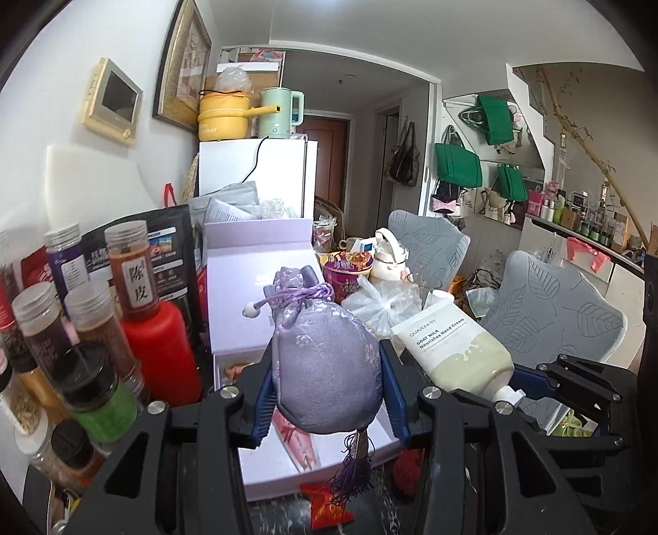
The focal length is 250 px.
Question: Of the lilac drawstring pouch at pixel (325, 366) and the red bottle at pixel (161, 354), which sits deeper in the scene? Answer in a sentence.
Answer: The red bottle sits farther back.

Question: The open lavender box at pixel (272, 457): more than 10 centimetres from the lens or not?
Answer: Yes.

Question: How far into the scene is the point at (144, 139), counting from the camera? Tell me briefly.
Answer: Estimated at 49.1 centimetres.

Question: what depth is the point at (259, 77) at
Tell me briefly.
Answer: Around 90.2 centimetres.

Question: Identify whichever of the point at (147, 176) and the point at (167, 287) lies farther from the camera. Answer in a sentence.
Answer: The point at (147, 176) is more distant.

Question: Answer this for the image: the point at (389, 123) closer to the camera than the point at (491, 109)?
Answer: No.

